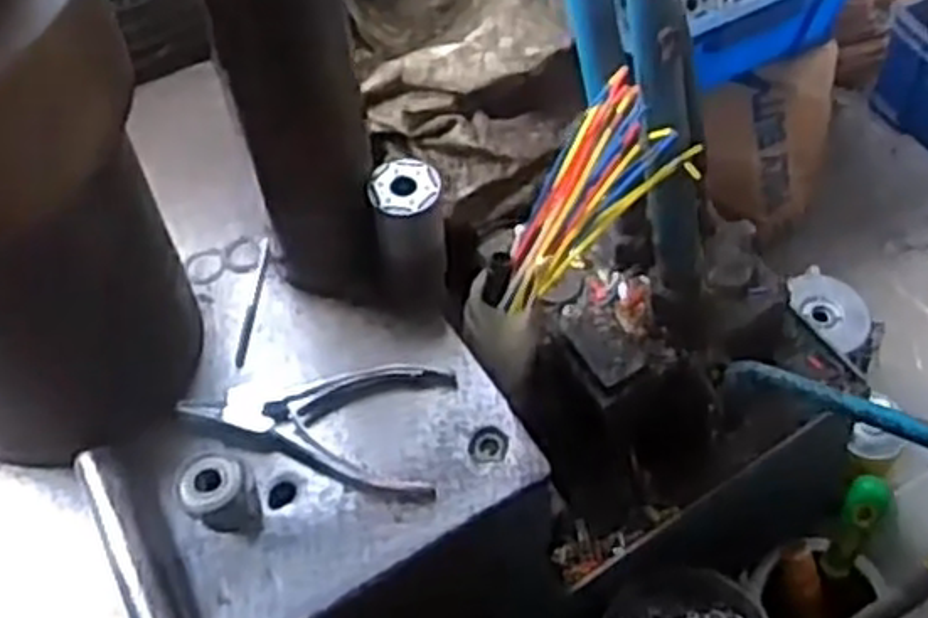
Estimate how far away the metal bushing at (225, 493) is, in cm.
51.6
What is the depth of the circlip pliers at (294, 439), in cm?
55.6
